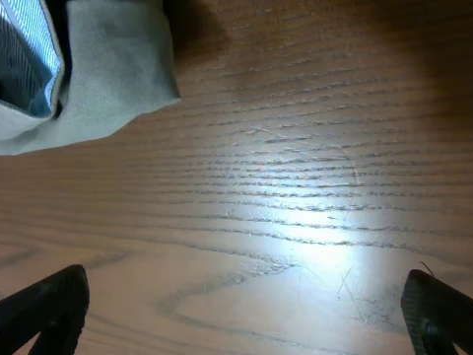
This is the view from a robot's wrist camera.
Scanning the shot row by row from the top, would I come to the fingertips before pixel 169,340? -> Yes.
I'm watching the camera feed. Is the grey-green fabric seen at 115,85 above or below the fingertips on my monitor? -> The grey-green fabric seen at 115,85 appears above the fingertips in the photo.
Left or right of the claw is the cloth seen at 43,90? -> Hmm, left.
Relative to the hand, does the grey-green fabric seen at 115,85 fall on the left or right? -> Left, judging by the image.
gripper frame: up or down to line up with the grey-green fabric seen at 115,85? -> Move the gripper up.
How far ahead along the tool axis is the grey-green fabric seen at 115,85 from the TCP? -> 50 millimeters along the approach axis.
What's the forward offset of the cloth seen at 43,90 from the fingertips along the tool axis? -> Approx. 54 millimeters.
